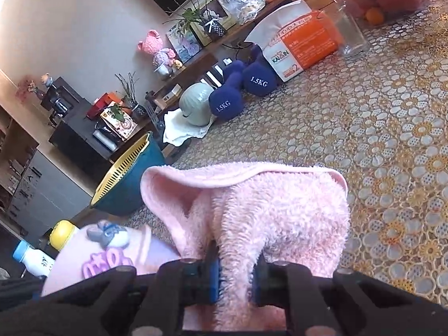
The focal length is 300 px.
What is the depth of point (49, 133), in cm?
264.7
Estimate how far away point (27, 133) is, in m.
2.552
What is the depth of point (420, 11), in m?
0.338
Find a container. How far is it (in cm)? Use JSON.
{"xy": [98, 259], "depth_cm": 11.7}
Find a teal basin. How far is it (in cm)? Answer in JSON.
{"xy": [126, 179], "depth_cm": 49.1}
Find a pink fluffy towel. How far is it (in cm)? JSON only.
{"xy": [272, 211], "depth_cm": 11.8}
